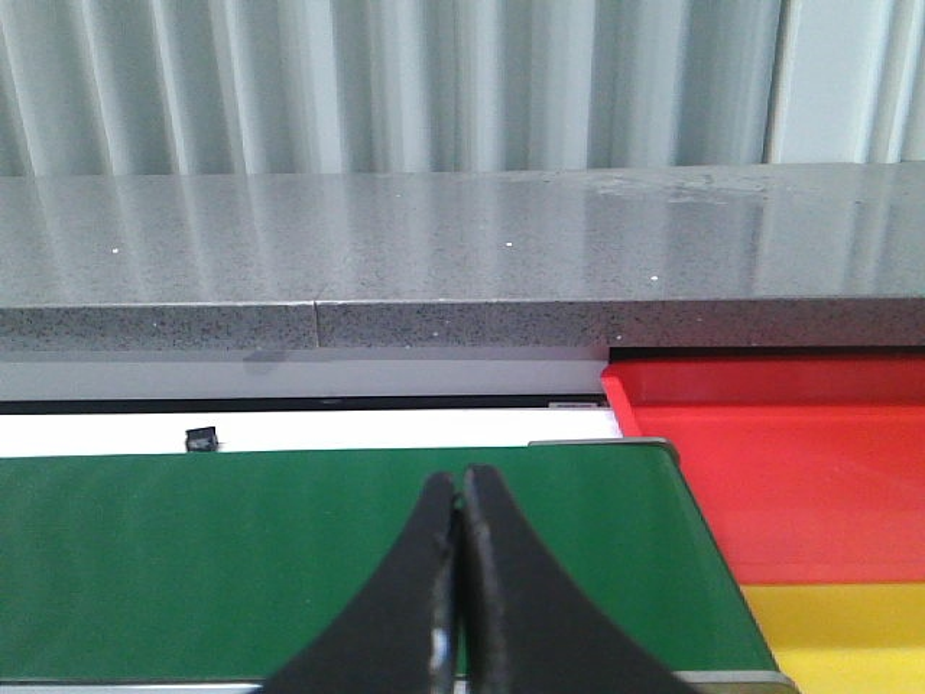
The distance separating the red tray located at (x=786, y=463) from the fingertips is 42.2 centimetres.
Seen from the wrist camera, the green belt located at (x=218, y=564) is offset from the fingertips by 10.4 centimetres to the left.
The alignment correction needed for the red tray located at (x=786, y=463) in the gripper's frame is 21.2 centimetres to the right and 17.8 centimetres down.
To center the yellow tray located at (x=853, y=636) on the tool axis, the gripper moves 17.7 centimetres to the right and 17.6 centimetres down.
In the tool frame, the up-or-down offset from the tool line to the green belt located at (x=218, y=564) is 12.6 centimetres down.
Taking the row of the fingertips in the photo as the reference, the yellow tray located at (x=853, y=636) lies below it.
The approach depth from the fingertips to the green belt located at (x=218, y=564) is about 14.8 centimetres.
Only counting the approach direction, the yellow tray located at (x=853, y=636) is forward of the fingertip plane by 16.2 centimetres.
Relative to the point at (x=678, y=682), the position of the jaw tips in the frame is higher.
